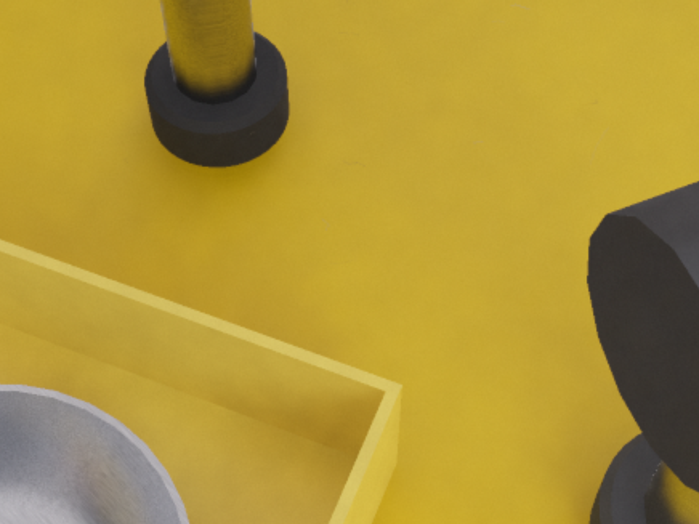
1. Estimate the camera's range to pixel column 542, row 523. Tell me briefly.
21 inches from the camera.
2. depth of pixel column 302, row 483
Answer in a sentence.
Pixel column 302, row 483 sits about 22 inches away.
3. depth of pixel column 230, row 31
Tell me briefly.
Somewhere near 23 inches.
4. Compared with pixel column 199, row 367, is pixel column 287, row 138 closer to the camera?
no
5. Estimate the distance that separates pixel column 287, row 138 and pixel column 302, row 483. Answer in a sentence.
The distance is about 7 inches.
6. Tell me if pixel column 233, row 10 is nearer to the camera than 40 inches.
yes
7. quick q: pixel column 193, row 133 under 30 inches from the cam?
yes
